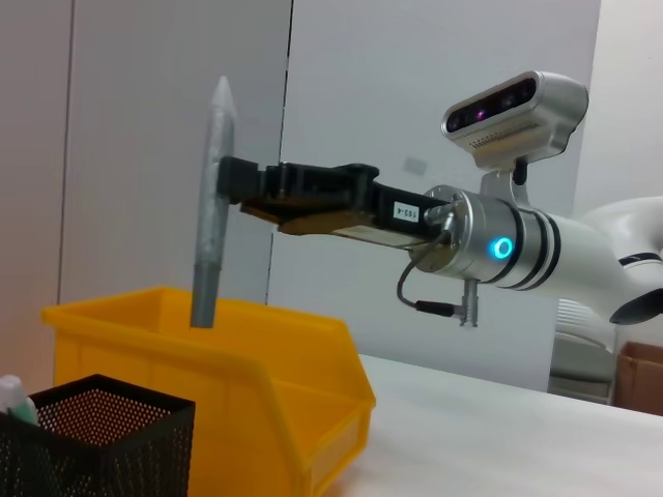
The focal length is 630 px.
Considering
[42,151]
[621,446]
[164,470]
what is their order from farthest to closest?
[621,446]
[42,151]
[164,470]

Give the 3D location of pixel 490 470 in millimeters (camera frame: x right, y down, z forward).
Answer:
(141, 187, 543)

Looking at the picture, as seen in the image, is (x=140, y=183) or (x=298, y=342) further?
(x=140, y=183)

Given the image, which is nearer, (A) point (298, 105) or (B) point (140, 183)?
(B) point (140, 183)

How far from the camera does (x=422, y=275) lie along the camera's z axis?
85.8 cm

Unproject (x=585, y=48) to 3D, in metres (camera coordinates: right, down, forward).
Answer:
(0.322, -0.251, 0.786)

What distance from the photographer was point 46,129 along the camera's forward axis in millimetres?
518

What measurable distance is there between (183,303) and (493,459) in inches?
12.17

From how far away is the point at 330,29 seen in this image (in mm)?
874

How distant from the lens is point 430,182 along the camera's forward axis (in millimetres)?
848

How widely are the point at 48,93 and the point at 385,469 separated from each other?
41.3 cm

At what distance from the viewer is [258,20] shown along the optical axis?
809 mm

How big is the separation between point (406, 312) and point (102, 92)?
0.488 meters

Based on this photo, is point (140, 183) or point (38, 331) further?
point (140, 183)

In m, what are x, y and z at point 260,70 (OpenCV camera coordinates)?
(-0.084, -0.236, 0.827)

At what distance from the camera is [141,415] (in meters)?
0.351

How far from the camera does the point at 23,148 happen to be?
0.499 m

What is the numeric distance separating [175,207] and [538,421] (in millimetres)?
450

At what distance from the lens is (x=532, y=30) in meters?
0.800

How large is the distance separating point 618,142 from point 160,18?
2.600 metres

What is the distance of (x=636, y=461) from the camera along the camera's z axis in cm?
59.2

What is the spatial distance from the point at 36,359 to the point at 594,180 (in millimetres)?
2730

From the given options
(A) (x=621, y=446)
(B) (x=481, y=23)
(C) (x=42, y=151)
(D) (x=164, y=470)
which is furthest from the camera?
(B) (x=481, y=23)
